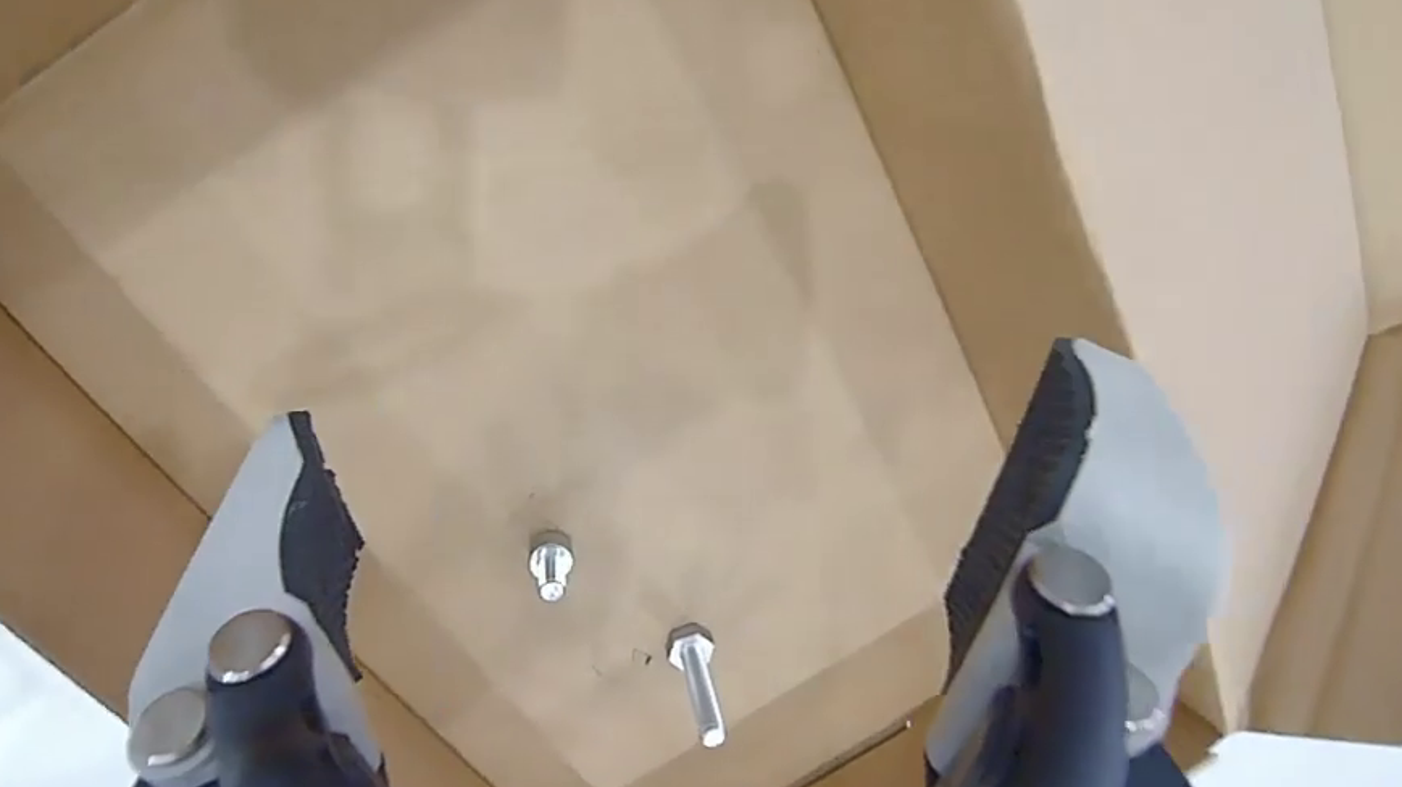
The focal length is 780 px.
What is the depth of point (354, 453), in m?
0.208
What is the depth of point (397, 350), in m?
0.200
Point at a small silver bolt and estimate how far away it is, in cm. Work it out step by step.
Location: (688, 650)
Endpoints: (687, 625), (703, 746)
Size in pixels = sqrt((703 - 687)**2 + (746 - 625)**2) = 122 px
True size ~ 3.8 cm
Depth = focal length * true size / size in pixels = 780 * 3.8 / 122 = 24.3 cm
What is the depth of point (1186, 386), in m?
0.177
